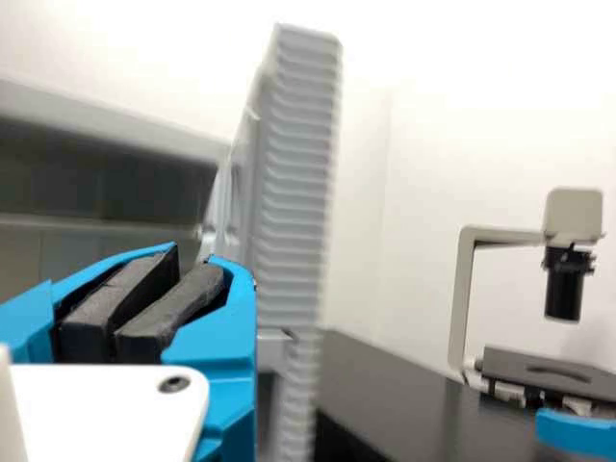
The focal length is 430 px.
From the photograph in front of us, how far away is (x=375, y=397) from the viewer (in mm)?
547

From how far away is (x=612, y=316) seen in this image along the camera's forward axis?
740 mm

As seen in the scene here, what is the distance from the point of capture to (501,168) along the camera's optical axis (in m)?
0.895

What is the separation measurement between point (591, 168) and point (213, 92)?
0.714m

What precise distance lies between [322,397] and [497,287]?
54.0cm

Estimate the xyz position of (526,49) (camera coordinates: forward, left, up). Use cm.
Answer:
(87.0, -44.2, 35.7)

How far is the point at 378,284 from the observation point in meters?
1.094

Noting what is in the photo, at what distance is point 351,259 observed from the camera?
103.5 centimetres

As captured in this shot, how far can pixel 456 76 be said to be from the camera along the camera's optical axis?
988mm

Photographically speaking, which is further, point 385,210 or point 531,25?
point 385,210

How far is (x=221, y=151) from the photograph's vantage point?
0.445 meters

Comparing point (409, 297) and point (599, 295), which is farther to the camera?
point (409, 297)

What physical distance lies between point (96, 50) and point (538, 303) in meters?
0.933

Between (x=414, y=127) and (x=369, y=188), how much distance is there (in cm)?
18.5

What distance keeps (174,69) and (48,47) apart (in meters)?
0.207

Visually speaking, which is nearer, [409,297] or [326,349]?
[326,349]

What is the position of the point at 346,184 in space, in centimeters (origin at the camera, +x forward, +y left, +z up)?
(102.5, -9.8, 10.4)

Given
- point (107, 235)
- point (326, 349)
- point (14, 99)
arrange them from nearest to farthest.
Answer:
point (14, 99)
point (107, 235)
point (326, 349)

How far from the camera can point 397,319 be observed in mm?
1068

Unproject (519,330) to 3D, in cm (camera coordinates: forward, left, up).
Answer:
(86.7, -42.7, -20.4)

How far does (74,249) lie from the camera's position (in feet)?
1.119

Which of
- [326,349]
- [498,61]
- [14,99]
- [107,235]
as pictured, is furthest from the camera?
[498,61]

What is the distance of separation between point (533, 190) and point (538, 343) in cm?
29.5
